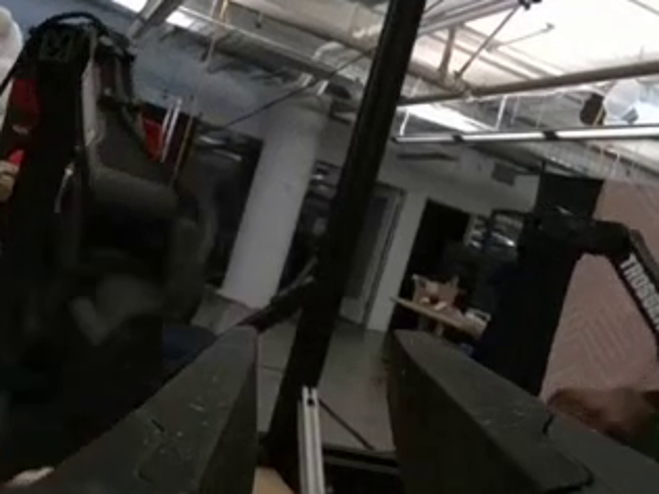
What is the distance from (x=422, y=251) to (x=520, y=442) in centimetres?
482.4

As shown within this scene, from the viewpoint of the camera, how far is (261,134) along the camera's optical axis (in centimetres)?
476.9

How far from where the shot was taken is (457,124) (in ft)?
16.209

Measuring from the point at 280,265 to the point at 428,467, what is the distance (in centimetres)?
470.5

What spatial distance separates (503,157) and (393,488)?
445.3 cm

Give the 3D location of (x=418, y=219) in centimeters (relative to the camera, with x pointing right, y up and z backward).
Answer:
(61.2, 19.3, -485.7)

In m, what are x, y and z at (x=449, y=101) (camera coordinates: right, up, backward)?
(0.844, 1.047, -4.925)

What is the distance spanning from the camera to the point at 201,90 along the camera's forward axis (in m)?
4.651

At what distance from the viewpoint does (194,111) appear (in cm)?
463.4

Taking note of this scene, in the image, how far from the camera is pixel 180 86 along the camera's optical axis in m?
4.609

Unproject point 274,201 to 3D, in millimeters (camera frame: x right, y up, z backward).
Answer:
(-403, 326, -4780)

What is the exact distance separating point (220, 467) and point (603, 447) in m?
0.038

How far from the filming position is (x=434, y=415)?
3.33 inches

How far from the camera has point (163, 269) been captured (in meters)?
0.421

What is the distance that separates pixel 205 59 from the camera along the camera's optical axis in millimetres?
4666

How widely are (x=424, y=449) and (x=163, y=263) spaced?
13.88 inches

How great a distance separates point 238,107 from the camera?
4730mm
